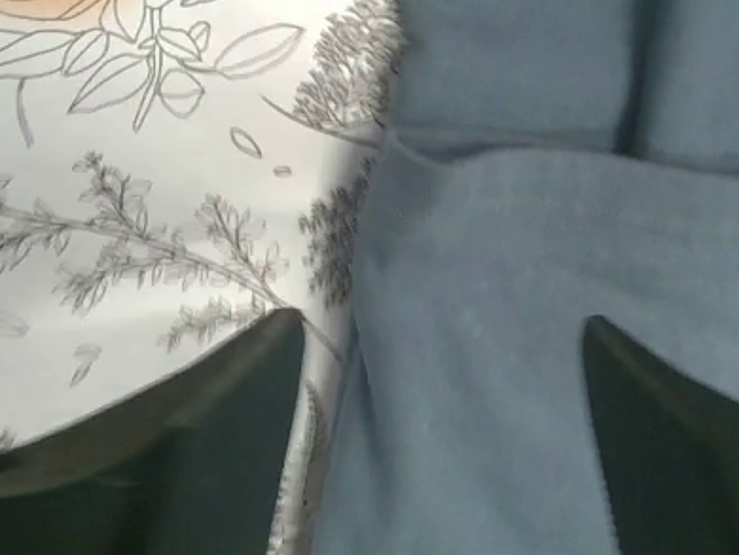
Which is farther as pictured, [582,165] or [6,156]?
[582,165]

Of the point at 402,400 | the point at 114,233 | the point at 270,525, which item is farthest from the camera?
the point at 402,400

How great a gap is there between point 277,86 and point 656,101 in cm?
10.3

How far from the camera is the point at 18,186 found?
0.499 ft

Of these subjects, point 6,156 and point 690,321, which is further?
point 690,321

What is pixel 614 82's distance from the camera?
0.201 metres

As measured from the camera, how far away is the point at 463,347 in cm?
21.7

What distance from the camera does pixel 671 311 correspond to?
0.234 meters

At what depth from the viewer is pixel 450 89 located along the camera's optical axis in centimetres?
18.3

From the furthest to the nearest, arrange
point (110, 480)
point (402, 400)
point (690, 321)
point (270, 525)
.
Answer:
point (690, 321)
point (402, 400)
point (270, 525)
point (110, 480)

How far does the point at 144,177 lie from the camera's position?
0.161 meters

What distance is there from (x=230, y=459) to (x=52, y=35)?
0.289 feet

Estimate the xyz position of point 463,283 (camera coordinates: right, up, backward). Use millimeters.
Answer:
(27, -2, -208)

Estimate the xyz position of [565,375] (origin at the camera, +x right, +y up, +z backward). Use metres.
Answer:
(0.064, -0.032, -0.239)

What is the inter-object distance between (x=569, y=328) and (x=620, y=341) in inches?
4.26

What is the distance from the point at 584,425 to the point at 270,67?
0.528ft

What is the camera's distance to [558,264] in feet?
0.698

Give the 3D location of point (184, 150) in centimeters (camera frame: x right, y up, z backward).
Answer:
(-3.9, 2.7, -16.3)

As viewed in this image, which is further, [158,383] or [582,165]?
[582,165]

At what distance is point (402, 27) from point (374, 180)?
3.6 cm

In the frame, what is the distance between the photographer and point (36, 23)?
141mm

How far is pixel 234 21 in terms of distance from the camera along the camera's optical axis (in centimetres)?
15.5

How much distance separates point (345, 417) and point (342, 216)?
56mm
